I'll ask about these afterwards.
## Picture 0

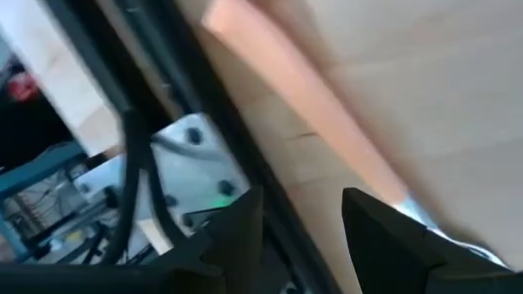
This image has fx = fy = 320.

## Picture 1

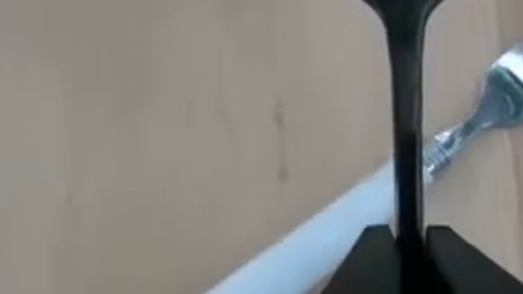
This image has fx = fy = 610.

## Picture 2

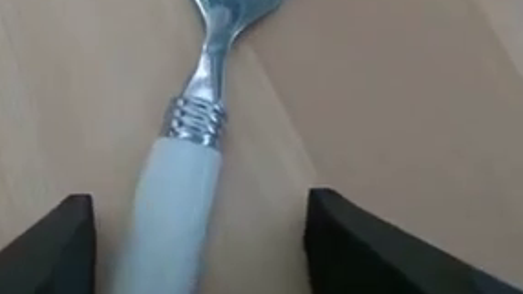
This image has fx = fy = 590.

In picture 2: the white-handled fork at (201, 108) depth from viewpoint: 0.109 m
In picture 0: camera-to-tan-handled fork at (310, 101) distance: 0.142 m
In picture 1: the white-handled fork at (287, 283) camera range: 0.176 m
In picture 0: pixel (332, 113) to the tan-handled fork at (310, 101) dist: 0.011 m
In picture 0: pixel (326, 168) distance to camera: 0.166 m
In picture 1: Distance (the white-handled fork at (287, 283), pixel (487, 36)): 0.103 m
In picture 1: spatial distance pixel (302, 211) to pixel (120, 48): 0.077 m
